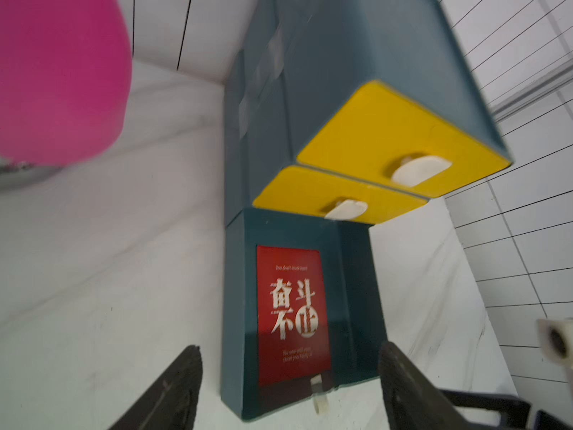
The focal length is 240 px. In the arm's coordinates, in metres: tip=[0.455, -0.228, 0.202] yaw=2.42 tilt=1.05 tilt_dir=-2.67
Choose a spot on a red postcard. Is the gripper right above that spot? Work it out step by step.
Red postcard: at (293, 312)
Spot straight below the gripper: (182, 348)
Error right in the picture ≈ 0.124 m
Error up in the picture ≈ 0.037 m
Picture right, in the arm's axes = (cos(yaw), sin(yaw)) = (cos(2.42), sin(2.42)) = (-0.751, 0.661)
Picture up, in the arm's axes = (-sin(yaw), cos(yaw)) = (-0.661, -0.751)
Move = error right * picture right + error up * picture up = 0.124 * (-0.751, 0.661) + 0.037 * (-0.661, -0.751) = (-0.118, 0.054) m
New position = tip + move = (0.455, -0.228) + (-0.118, 0.054) = (0.337, -0.174) m
Length of the move = sqrt((-0.118)^2 + 0.054^2) = 0.130 m
Lined up (within 0.02 m)? 0.130 >= 0.02, so no
